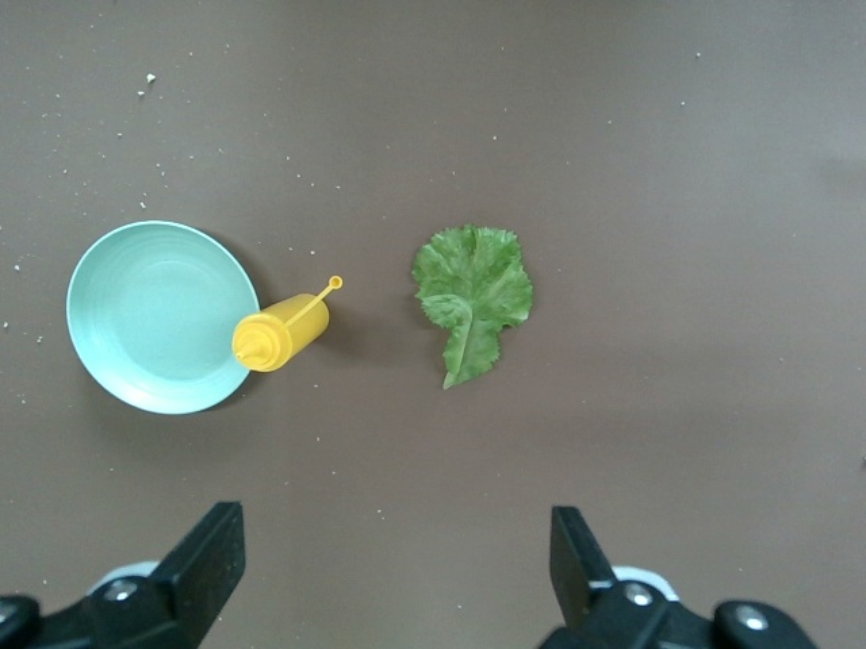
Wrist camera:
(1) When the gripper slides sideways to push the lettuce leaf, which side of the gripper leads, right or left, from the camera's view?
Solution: right
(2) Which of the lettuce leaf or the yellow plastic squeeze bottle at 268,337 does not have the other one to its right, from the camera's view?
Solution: the lettuce leaf
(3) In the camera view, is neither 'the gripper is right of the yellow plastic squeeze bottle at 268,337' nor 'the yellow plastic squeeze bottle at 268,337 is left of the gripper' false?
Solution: yes
